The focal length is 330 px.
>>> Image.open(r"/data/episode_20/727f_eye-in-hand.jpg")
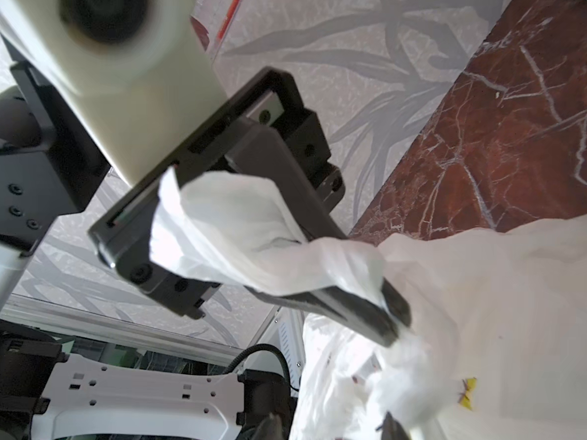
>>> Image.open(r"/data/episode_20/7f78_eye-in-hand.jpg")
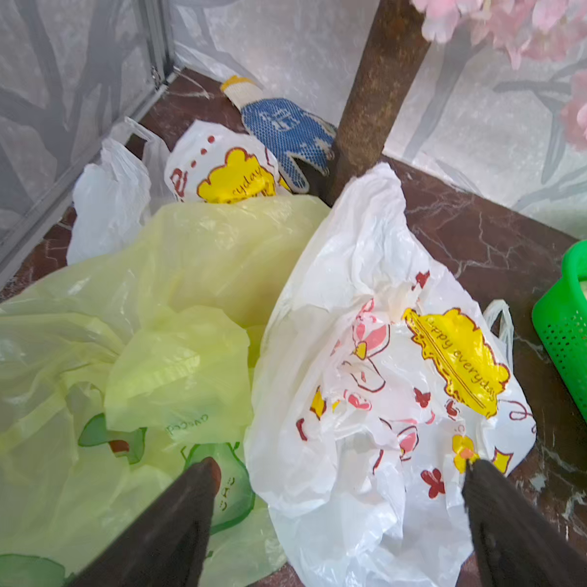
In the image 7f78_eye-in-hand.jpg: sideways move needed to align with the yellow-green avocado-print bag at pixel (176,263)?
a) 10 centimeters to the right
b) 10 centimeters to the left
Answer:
b
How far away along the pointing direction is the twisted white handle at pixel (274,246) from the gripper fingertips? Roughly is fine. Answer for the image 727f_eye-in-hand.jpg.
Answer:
3 centimeters
